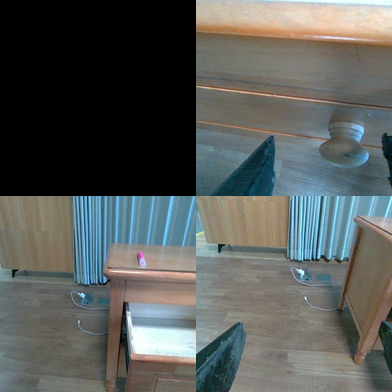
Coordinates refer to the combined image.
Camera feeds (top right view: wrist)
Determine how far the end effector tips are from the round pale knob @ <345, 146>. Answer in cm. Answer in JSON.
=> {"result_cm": 1.1}
